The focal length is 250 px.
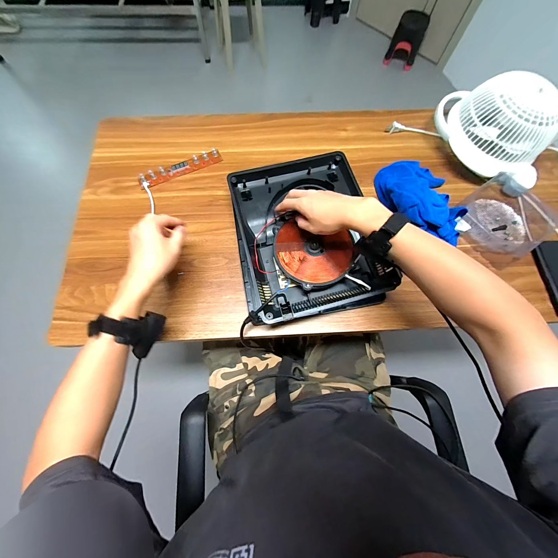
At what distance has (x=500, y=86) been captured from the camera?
566 millimetres

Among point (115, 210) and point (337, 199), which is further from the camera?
point (115, 210)

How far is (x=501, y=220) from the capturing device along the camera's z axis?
1.985 ft

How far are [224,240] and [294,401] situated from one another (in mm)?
395

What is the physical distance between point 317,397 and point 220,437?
237mm

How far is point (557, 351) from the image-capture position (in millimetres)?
274

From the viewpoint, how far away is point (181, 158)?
2.145 feet

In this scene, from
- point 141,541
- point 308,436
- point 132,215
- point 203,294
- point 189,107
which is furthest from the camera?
point 189,107

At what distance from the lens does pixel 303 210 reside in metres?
0.436

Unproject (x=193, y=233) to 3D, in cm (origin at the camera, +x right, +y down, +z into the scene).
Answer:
(-19.2, -10.0, 56.3)

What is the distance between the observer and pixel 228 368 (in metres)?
0.631

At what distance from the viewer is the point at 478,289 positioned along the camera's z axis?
311 millimetres

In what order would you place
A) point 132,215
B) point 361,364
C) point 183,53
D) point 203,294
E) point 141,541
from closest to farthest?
point 141,541 < point 203,294 < point 132,215 < point 361,364 < point 183,53

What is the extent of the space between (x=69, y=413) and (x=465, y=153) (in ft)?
2.868

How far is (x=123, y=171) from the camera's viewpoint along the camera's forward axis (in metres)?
0.618

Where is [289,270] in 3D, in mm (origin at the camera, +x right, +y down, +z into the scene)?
(19, -16, 483)

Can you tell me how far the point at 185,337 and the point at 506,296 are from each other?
495 millimetres

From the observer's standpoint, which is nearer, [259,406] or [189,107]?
[259,406]

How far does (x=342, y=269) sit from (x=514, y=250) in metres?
0.397

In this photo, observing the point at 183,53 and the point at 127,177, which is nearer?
the point at 127,177

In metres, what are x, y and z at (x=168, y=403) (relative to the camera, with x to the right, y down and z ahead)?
(-0.406, 0.458, 0.924)

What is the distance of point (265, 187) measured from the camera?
0.571 meters

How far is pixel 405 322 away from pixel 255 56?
2269mm
